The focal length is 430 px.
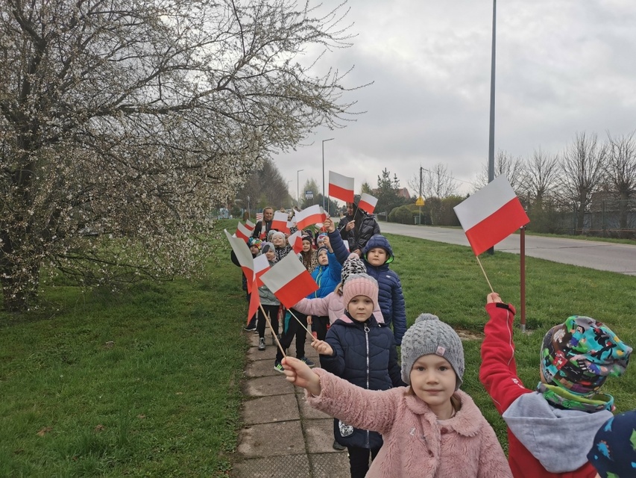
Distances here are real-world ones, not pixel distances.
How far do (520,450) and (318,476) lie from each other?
5.99 ft

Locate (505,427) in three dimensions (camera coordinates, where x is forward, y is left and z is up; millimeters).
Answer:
(3557, -1552, -1555)

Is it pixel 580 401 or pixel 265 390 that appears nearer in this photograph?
pixel 580 401

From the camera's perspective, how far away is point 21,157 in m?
6.18

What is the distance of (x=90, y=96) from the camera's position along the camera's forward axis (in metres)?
6.74

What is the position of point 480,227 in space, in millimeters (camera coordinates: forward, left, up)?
(3301, -1246, 89)

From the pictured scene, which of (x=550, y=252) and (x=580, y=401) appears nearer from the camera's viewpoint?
(x=580, y=401)

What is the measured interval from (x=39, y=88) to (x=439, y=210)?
41365mm

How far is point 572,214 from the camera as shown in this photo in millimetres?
25922

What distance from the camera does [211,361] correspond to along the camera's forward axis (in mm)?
5359

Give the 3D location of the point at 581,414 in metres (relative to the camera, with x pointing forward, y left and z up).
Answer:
(1.43, -0.87, -0.58)

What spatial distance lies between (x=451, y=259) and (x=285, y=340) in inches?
375

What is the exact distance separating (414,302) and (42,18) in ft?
24.3

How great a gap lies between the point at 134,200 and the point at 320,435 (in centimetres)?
469

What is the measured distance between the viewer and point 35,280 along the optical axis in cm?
636

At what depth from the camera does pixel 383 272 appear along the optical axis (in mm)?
4234

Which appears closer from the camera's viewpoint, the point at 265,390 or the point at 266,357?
the point at 265,390

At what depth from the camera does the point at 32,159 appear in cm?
595

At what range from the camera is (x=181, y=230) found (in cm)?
744

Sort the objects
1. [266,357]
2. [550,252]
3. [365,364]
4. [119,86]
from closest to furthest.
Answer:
[365,364] → [266,357] → [119,86] → [550,252]

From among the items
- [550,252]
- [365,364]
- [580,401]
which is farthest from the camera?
[550,252]

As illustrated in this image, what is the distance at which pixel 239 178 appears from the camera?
29.3 ft

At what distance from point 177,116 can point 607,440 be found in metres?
7.48
